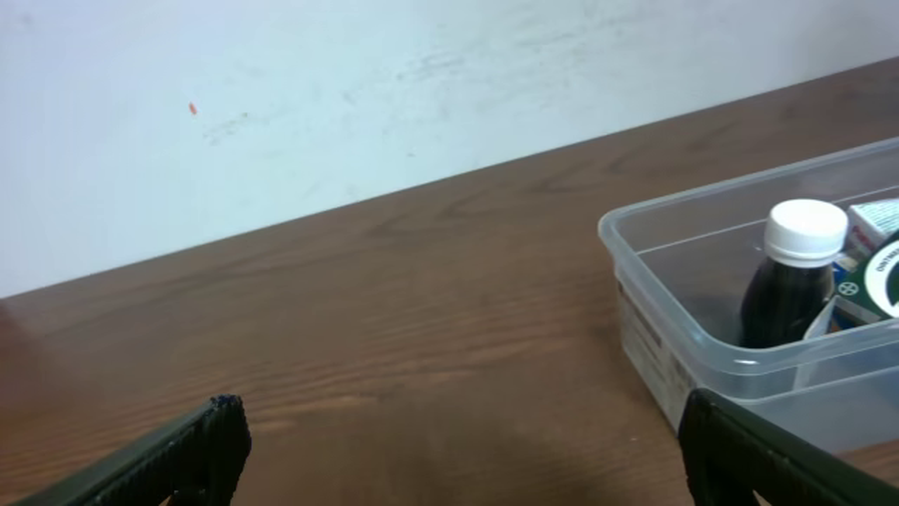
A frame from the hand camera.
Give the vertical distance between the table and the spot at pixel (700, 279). The spot at pixel (700, 279) is 21 millimeters above the table.
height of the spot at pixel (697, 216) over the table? Relative to the table, the height of the spot at pixel (697, 216) is 81 millimeters.
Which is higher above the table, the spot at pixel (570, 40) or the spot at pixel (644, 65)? Of the spot at pixel (570, 40) and the spot at pixel (644, 65), the spot at pixel (570, 40) is higher.
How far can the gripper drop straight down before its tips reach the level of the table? The fingertips are 172 millimeters off the table.
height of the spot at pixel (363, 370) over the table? Relative to the table, the height of the spot at pixel (363, 370) is 0 millimeters.
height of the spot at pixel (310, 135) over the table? The spot at pixel (310, 135) is 104 millimeters above the table.
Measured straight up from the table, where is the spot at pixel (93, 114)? Measured up from the table, the spot at pixel (93, 114) is at 190 millimeters.
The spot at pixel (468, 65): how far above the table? Relative to the table, the height of the spot at pixel (468, 65) is 137 millimeters.
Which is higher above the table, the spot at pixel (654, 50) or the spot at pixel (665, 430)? Of the spot at pixel (654, 50) and the spot at pixel (665, 430), the spot at pixel (654, 50) is higher.
